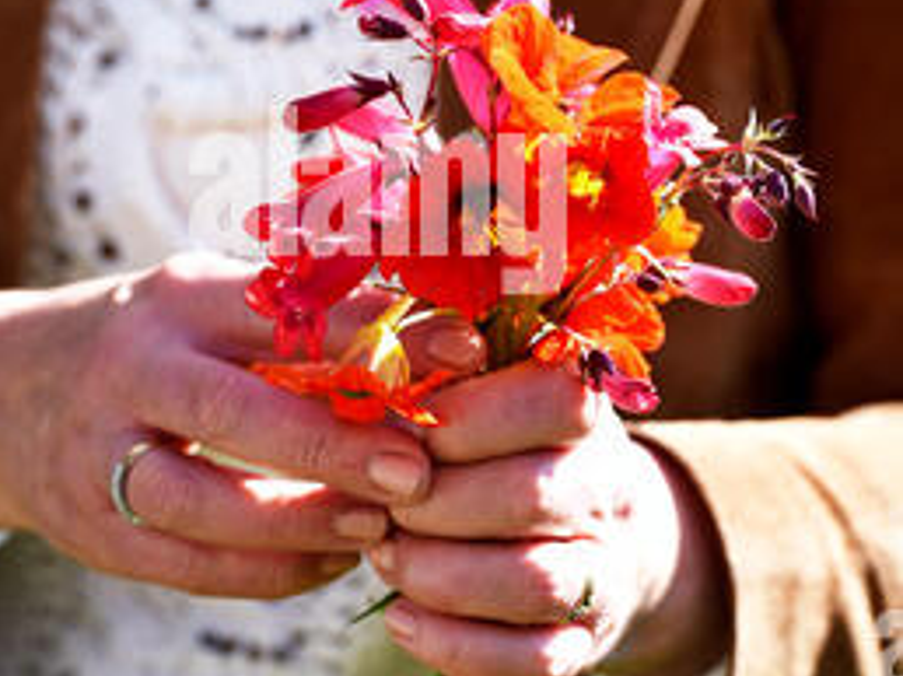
(1) Tell me how far it is between the bouquet of flowers near 498,215 and the spot at pixel 446,586. Measure in centimetres.
Solution: 10.3 cm.
(2) Find the distance between the orange flower near 355,390 and the camera. Measure in centimetres.
Solution: 66.3 cm.
(3) the spot at pixel 446,586 further from lens than the spot at pixel 103,204
(yes/no)
Solution: No.
(4) At what distance from the camera does the bouquet of flowers near 498,215 appear? Measure in centimetres.
Solution: 62.7 cm.
(5) Depth of the spot at pixel 397,352 from the viewer? Measure in centimetres.
Solution: 65.3 cm.
(6) Length of the straight line joining the spot at pixel 645,138 and the orange flower near 355,390? Measure in centimetres.
Solution: 9.2 cm.
(7) What's the camera's distance to the spot at pixel 645,138? Measure in centimetres.
Solution: 62.2 cm.
